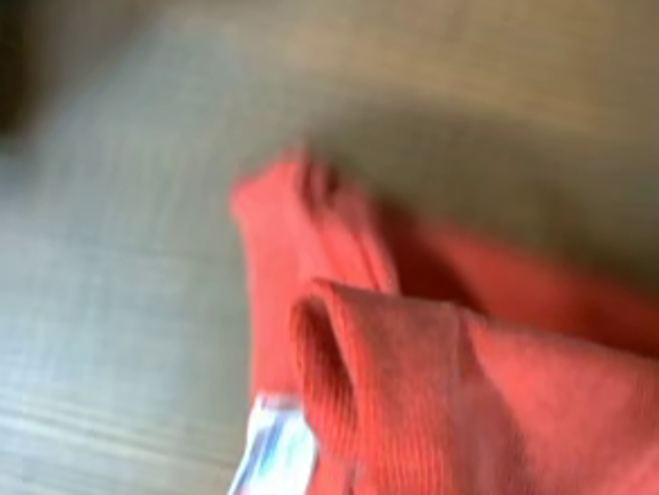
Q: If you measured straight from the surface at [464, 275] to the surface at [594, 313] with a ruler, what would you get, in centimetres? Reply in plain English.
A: Best guess: 4.6 centimeters.
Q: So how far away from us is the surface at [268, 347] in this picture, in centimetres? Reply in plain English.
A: I'd say 24.2 centimeters.
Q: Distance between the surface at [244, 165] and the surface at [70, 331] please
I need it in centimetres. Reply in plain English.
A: Best guess: 7.8 centimeters.
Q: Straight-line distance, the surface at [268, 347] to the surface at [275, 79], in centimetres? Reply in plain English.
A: I'd say 8.4 centimeters.
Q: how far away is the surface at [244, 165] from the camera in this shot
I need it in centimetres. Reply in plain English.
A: Approximately 22.7 centimeters.
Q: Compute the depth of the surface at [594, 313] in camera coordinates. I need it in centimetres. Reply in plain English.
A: About 22.9 centimeters.
